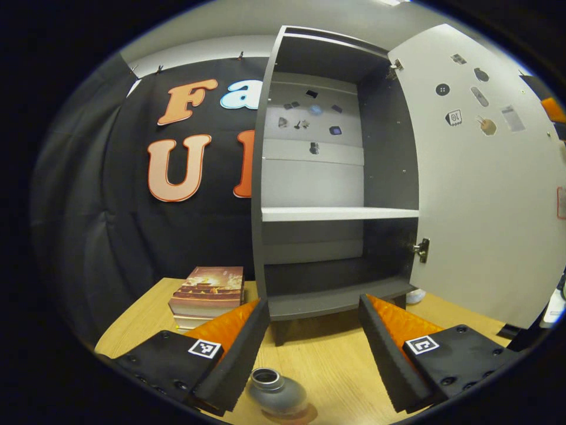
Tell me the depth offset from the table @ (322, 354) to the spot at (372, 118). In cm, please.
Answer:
The spot at (372, 118) sits deeper in the scene than the table @ (322, 354), by 22.9 cm.
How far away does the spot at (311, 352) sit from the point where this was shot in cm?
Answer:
The spot at (311, 352) sits 31.1 cm from the camera.
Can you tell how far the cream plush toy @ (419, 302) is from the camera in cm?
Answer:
I can't see the cream plush toy here.
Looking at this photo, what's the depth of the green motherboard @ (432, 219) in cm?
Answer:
This photo doesn't show any green motherboard.
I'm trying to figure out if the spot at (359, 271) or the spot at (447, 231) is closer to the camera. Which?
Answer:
In the comparison between the spot at (359, 271) and the spot at (447, 231), the closer to the camera is the spot at (447, 231).
